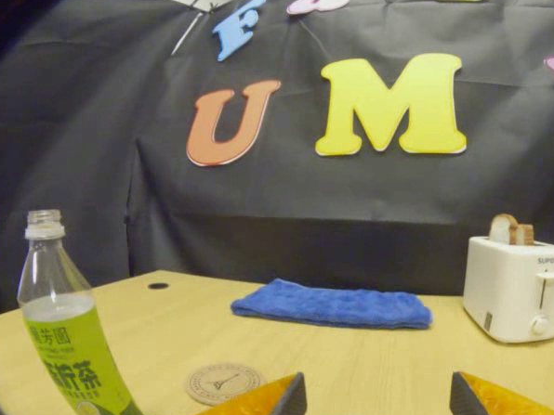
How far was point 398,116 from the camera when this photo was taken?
26.32 inches

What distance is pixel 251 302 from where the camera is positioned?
572 mm

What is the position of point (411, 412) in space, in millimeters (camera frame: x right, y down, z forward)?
(115, 234, 207)

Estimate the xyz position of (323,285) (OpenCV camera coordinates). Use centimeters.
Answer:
(11.3, 22.7, 73.4)

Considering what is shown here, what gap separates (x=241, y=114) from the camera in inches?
36.99

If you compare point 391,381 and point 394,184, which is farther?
point 394,184

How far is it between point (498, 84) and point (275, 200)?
2.227 ft

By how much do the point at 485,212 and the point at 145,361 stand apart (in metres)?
0.73

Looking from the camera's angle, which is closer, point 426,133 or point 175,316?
point 175,316

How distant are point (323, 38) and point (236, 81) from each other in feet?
1.12

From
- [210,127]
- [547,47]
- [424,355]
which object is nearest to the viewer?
[424,355]

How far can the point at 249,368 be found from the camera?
0.33 m

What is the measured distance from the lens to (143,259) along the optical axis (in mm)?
1131

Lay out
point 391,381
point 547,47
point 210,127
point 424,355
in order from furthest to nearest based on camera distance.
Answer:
point 210,127 → point 547,47 → point 424,355 → point 391,381

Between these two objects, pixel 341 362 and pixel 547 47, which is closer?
pixel 341 362

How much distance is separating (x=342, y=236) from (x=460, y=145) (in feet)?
1.25

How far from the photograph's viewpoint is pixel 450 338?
1.215ft

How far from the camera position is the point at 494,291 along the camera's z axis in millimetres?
350

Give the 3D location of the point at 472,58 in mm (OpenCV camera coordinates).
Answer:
(452, -479, 569)

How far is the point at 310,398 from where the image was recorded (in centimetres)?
25.9

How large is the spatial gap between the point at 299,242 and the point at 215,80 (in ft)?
2.64

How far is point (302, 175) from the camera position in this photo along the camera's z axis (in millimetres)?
783

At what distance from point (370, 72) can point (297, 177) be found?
38.8 centimetres
